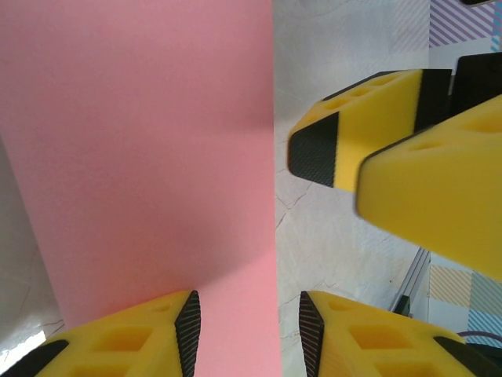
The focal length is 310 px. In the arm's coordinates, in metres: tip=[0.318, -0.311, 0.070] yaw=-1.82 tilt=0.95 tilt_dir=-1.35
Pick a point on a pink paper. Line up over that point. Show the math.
Pink paper: pixel (136, 123)
Spot straight below the gripper: (151, 271)
Offset right in the picture ≈ -0.006 m
Offset up in the picture ≈ 0.058 m
Picture right, in the arm's axes = (cos(yaw), sin(yaw)) = (cos(-1.82), sin(-1.82)) = (-0.247, -0.969)
Picture up, in the arm's axes = (-sin(yaw), cos(yaw)) = (0.969, -0.247)
Move = offset right · picture right + offset up · picture up = -0.006 · (-0.247, -0.969) + 0.058 · (0.969, -0.247) = (0.058, -0.009) m
Goal = tip + move = (0.318, -0.311) + (0.058, -0.009) = (0.376, -0.320) m
Distance to move = √(0.058² + (-0.009)²) = 0.059 m
Lined up already (within 0.02 m)? 0.059 ≥ 0.02, so no
